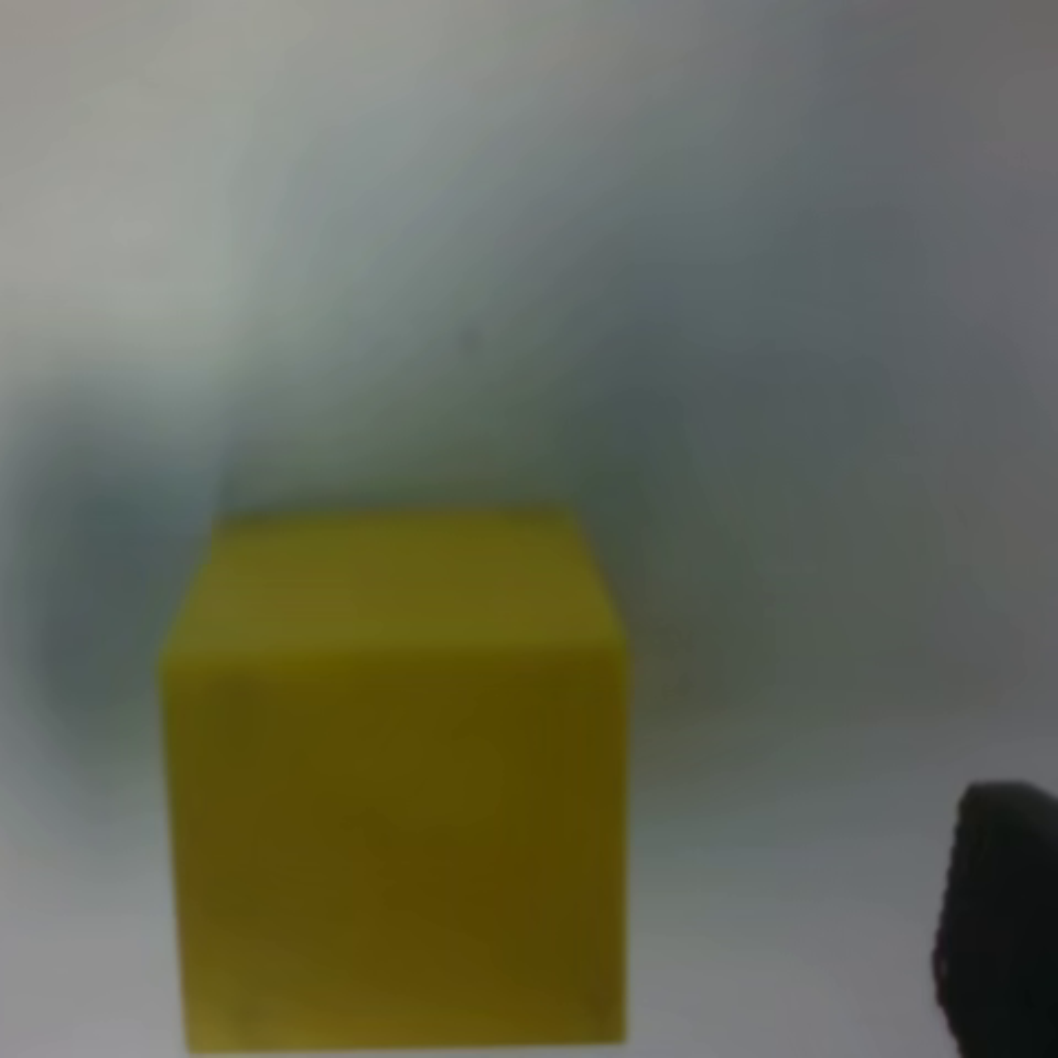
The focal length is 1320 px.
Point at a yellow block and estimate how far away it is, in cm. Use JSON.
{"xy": [393, 688], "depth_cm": 11.2}
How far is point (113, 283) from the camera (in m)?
0.14
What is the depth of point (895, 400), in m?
0.14
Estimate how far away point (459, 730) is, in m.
0.11
